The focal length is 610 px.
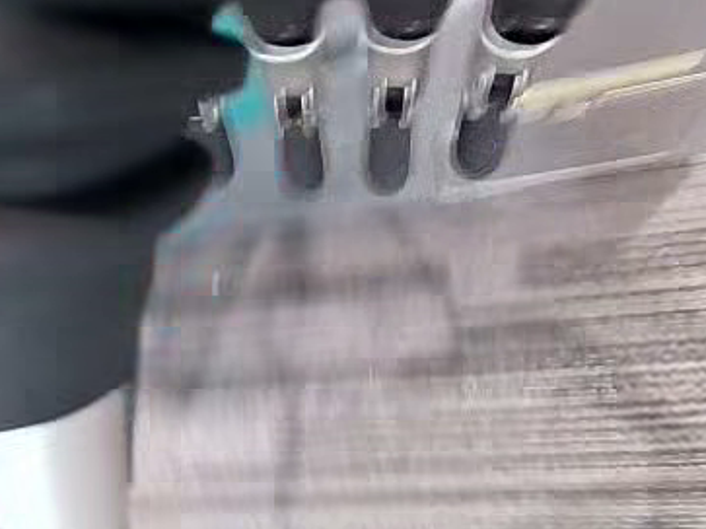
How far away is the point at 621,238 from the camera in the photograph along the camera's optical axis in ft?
1.47

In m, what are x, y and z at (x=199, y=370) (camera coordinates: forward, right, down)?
(0.472, -0.120, 0.083)

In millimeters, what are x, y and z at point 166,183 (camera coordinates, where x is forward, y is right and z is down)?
(72, -22, -9)

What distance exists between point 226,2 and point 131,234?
27 mm

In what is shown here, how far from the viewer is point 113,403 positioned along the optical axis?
8.7 cm

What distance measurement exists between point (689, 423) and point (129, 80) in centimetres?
44.2

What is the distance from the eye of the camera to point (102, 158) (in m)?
0.06

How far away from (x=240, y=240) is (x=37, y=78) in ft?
1.49

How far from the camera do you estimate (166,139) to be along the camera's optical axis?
0.07 m

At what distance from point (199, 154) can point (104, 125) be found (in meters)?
0.02

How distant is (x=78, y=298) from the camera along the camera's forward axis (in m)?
0.07

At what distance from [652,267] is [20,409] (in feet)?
1.46

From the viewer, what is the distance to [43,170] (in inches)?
2.33

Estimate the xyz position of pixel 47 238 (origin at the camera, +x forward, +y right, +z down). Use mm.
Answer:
(61, -30, -3)

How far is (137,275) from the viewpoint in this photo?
7.3 centimetres

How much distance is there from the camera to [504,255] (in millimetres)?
460

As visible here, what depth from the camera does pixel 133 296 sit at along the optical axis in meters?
0.07
